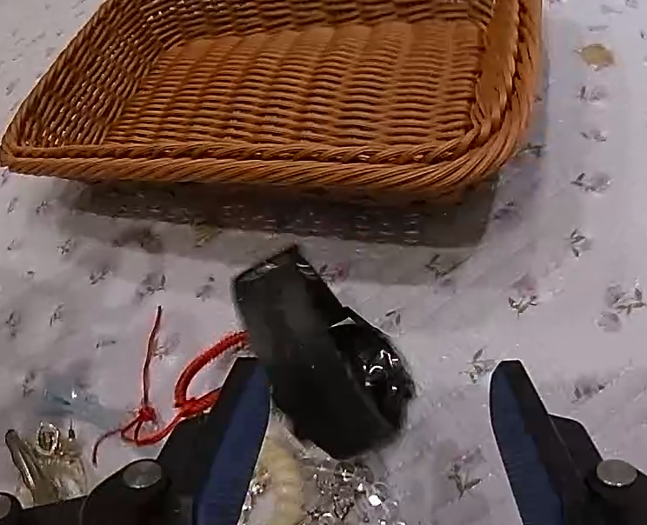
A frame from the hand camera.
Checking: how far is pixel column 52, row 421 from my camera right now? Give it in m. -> 0.222 metres.
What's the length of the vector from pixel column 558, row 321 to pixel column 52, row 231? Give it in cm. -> 27.6 centimetres.
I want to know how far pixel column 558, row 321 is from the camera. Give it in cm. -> 18.1 centimetres.
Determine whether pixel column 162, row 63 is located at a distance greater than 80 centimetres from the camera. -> No.
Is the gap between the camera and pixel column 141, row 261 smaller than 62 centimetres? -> Yes.
